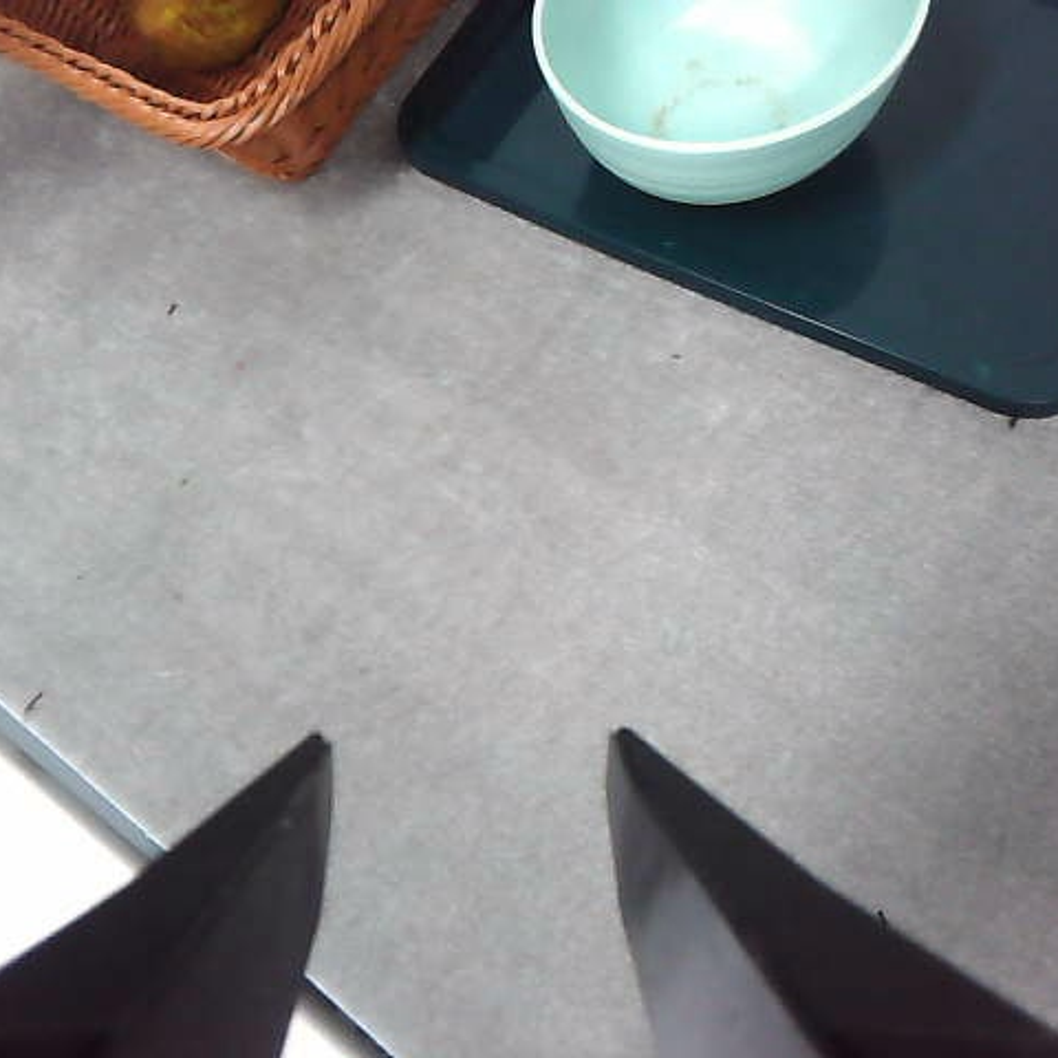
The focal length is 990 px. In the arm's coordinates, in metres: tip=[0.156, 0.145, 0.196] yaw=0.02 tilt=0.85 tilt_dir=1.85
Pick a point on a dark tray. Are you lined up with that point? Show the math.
Dark tray: at (968, 252)
Spot straight below the gripper: (641, 893)
Offset right in the image ≈ 0.119 m
Offset up in the image ≈ 0.191 m
Image right, in the arm's axes = (cos(yaw), sin(yaw)) = (cos(0.02), sin(0.02)) = (1.000, 0.020)
Image up, in the arm's axes = (-sin(yaw), cos(yaw)) = (-0.020, 1.000)
Move = offset right × image right + offset up × image up = 0.119 × (1.000, 0.020) + 0.191 × (-0.020, 1.000) = (0.115, 0.193) m
Target = tip + move = (0.156, 0.145) + (0.115, 0.193) = (0.271, 0.338) m
Length of the move = √(0.115² + 0.193²) = 0.225 m
Lined up (within 0.02 m)? 0.225 ≥ 0.02, so no
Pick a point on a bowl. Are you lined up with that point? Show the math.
Bowl: at (704, 100)
Spot straight below the gripper: (641, 893)
Offset right in the image ≈ 0.043 m
Offset up in the image ≈ 0.271 m
Image right, in the arm's axes = (cos(yaw), sin(yaw)) = (cos(0.02), sin(0.02)) = (1.000, 0.020)
Image up, in the arm's axes = (-sin(yaw), cos(yaw)) = (-0.020, 1.000)
Move = offset right × image right + offset up × image up = 0.043 × (1.000, 0.020) + 0.271 × (-0.020, 1.000) = (0.038, 0.272) m
Target = tip + move = (0.156, 0.145) + (0.038, 0.272) = (0.194, 0.417) m
Length of the move = √(0.038² + 0.272²) = 0.275 m
Lined up (within 0.02 m)? 0.275 ≥ 0.02, so no
